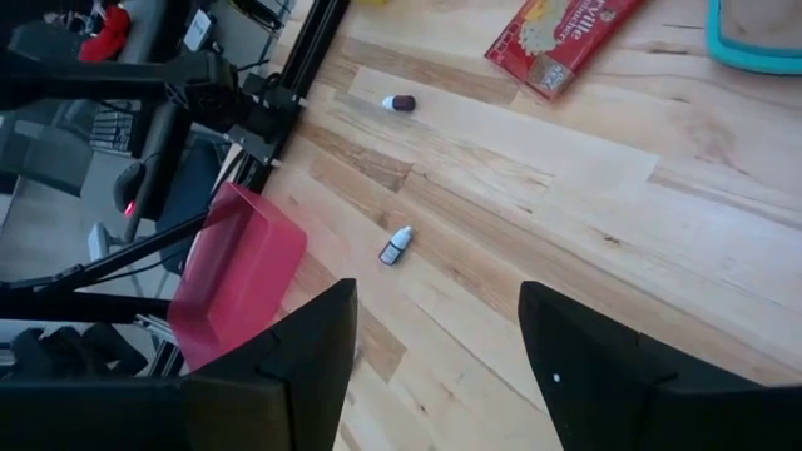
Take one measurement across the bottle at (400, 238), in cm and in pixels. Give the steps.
True span ≈ 4.8 cm
Edges: (385, 262), (409, 226)
Span in pixels = sqrt((409 - 385)^2 + (262 - 226)^2) = 43 px
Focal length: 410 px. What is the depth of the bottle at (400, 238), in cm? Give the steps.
Distance from the camera = focal length * true span / span in pixels = 410 * 4.8 / 43 = 45.8 cm
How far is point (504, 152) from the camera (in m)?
0.402
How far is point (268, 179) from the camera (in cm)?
68.9
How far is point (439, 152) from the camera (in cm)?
45.6
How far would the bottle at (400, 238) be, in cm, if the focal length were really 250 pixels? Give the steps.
Distance from the camera = focal length * true span / span in pixels = 250 * 4.8 / 43 = 27.9 cm
